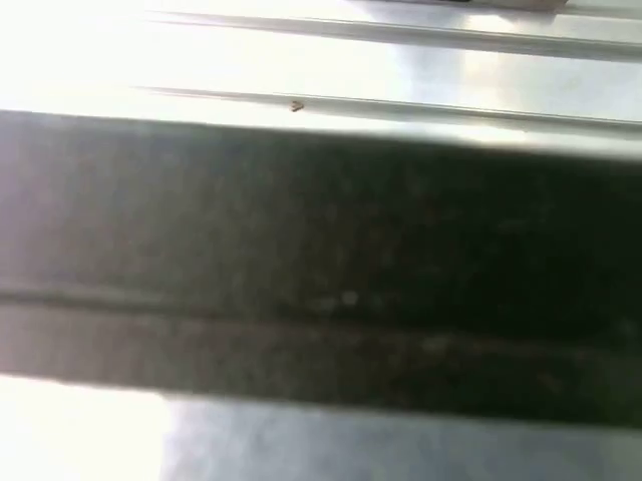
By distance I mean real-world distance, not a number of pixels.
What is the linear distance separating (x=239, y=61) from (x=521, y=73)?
0.467 feet

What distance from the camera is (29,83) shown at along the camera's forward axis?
0.196 metres

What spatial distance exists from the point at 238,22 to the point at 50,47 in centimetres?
9.5

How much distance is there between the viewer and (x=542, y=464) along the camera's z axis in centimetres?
13.8

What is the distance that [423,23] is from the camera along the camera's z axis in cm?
20.0

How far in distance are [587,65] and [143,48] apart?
0.736 ft

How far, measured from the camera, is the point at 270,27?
20.0 cm

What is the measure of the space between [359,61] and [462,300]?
0.416 feet

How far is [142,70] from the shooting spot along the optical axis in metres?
0.198

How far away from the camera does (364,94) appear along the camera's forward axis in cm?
19.8

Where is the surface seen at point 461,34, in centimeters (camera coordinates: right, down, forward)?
(7.3, -10.7, 20.0)

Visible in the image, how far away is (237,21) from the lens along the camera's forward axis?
0.200 meters

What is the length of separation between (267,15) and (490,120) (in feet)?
0.404

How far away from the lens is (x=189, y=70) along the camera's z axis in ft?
0.651

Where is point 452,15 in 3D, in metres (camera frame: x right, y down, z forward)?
(0.068, -0.116, 0.200)

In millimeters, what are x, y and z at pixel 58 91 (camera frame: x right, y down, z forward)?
(-130, -77, 197)

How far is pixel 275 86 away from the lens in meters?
0.199
